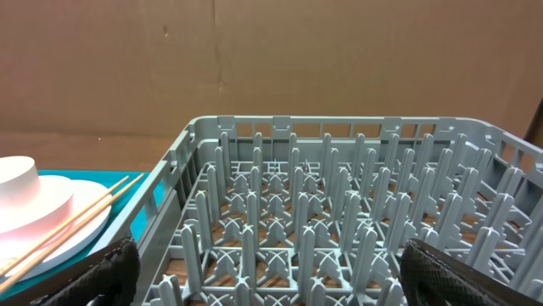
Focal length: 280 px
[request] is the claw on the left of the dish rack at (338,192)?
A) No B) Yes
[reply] B
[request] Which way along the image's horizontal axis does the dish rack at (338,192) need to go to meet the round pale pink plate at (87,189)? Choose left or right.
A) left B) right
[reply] A
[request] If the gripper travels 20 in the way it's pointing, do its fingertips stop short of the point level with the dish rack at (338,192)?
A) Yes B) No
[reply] B
